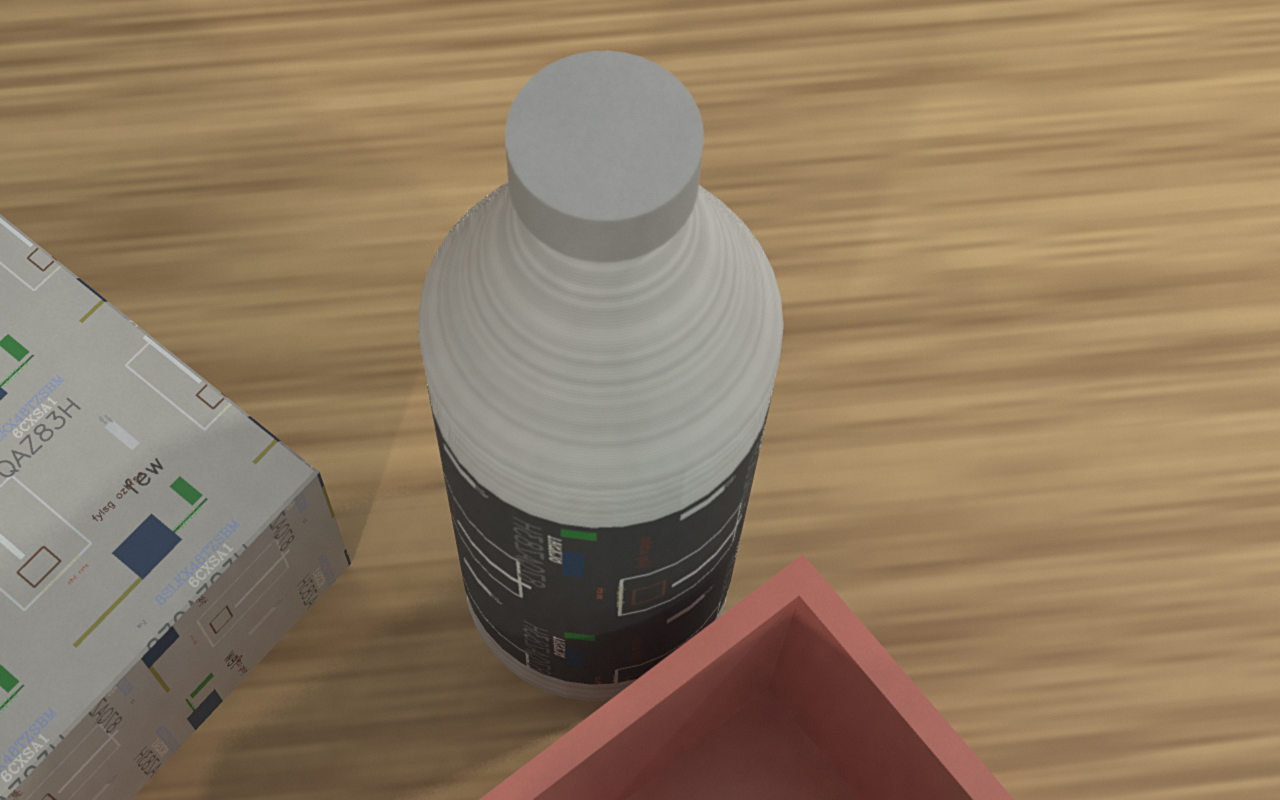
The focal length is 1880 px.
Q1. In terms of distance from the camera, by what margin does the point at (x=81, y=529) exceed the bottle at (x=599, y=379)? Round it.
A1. 0.09 m

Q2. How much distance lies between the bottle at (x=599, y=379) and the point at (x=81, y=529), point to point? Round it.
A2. 0.15 m

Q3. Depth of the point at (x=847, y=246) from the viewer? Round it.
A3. 0.51 m

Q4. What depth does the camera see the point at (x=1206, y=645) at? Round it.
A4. 0.47 m

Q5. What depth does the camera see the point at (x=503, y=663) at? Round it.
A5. 0.46 m

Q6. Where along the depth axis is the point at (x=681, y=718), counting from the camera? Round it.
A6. 0.41 m

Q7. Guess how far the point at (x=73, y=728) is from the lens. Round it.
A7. 0.39 m

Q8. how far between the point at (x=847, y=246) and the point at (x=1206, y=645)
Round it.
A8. 0.14 m

